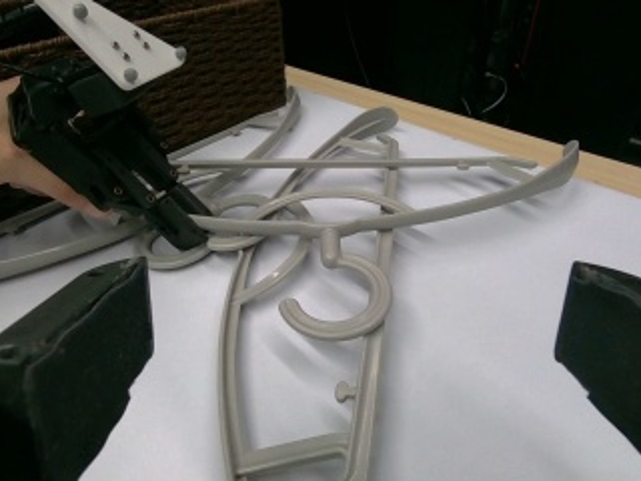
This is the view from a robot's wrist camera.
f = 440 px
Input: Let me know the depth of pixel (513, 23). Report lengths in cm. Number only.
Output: 141.3
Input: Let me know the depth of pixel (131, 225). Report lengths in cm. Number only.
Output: 33.2
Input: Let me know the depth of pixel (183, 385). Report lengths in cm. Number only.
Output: 23.5
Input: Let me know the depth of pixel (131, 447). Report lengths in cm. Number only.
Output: 20.9
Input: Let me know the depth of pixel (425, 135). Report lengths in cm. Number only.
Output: 44.4
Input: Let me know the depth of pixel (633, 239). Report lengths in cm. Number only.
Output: 30.9
